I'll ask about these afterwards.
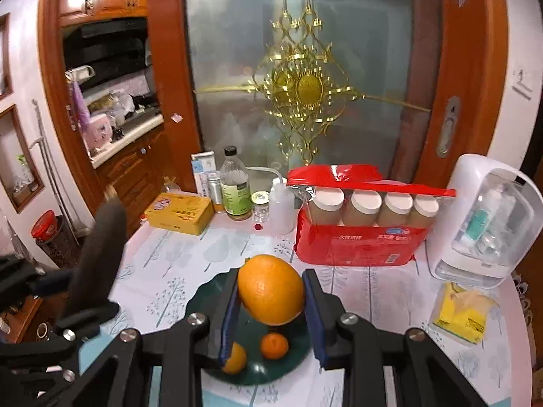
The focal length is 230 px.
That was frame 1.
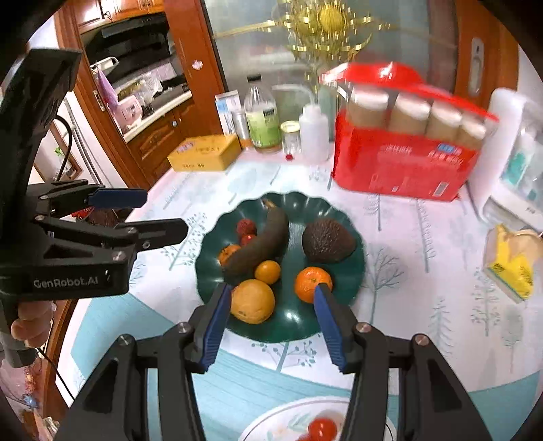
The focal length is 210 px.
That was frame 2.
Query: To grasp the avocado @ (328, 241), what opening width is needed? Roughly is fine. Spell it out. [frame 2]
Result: six centimetres
